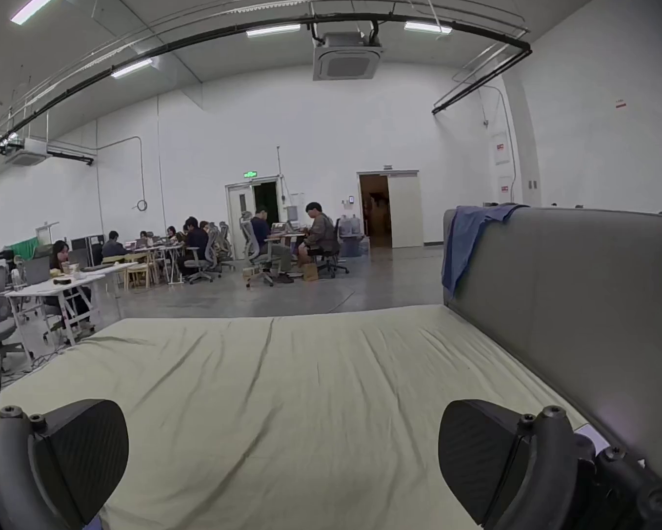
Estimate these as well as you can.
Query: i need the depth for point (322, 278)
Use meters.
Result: 4.63 meters
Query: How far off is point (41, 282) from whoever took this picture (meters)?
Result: 1.51 meters
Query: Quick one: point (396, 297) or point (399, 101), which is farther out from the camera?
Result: point (399, 101)
